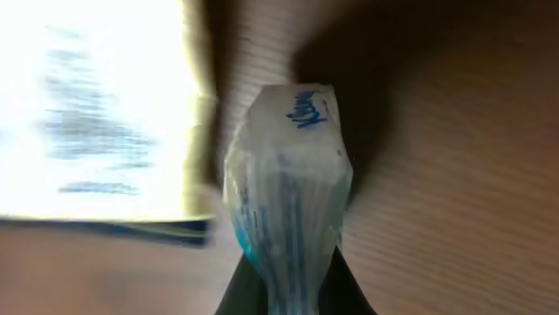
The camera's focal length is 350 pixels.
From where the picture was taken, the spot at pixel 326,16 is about 111 mm away.
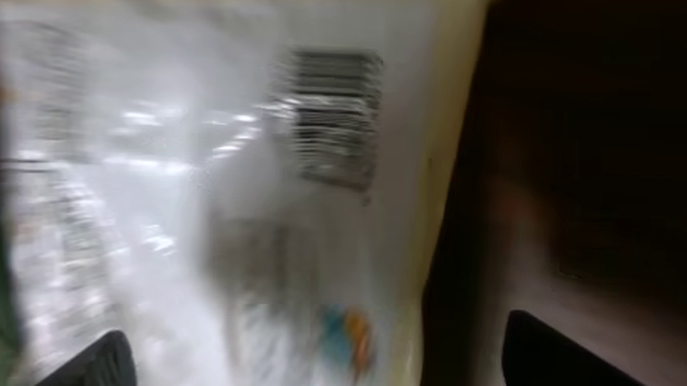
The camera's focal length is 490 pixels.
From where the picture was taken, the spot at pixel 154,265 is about 105 mm away.
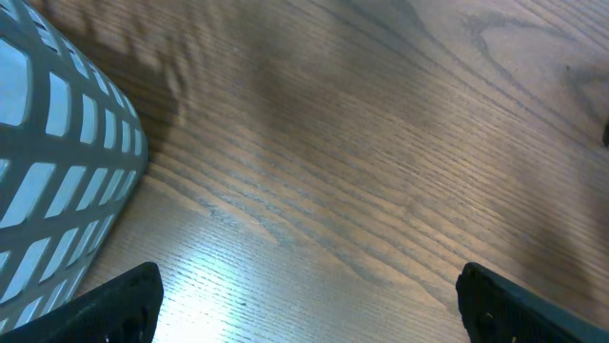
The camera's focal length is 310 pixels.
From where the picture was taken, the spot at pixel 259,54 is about 260 mm away.
